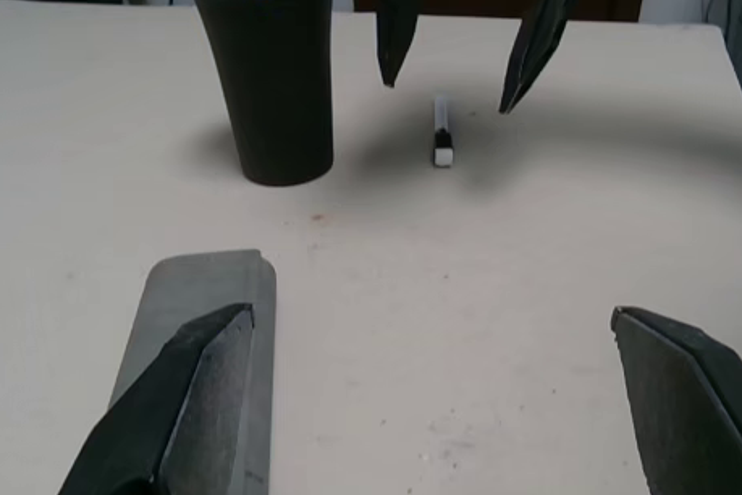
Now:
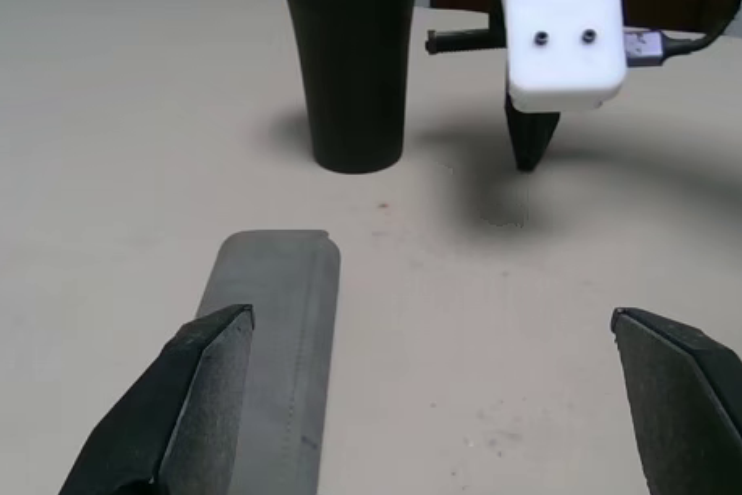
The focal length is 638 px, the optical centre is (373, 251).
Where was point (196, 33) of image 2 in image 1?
[112, 51]
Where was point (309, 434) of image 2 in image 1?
[255, 467]
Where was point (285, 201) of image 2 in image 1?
[215, 220]
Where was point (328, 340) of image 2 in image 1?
[270, 364]
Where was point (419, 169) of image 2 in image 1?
[351, 175]
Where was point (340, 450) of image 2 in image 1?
[289, 480]
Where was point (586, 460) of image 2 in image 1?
[541, 462]
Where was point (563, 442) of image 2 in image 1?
[517, 446]
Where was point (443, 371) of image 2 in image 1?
[391, 384]
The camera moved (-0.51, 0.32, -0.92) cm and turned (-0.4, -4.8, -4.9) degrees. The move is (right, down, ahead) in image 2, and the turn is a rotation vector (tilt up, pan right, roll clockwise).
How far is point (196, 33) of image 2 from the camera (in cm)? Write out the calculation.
Same point in image 1: (112, 51)
Lens distortion: small
Without the rotation = (112, 51) rotated by (0.4, 4.8, 4.9) degrees = (189, 33)
Parallax in x = 189 - 196 = -7 px, too small to triangulate
Depth by eye ≈ 67.6 cm
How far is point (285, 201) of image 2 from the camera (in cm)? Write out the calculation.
Same point in image 1: (215, 220)
Lens distortion: small
Without the rotation = (215, 220) rotated by (0.4, 4.8, 4.9) degrees = (274, 205)
Parallax in x = 274 - 285 = -11 px
Pixels from centre = 274 - 373 = -99 px
Depth = (focal length * move right - pixels from centre * move ahead) / parallax = (638 * (-0.51) - (-99) * (-0.92)) / (-11) = (-325.38 - 91.08) / (-11) = -416.46 / (-11) = 37.9 cm
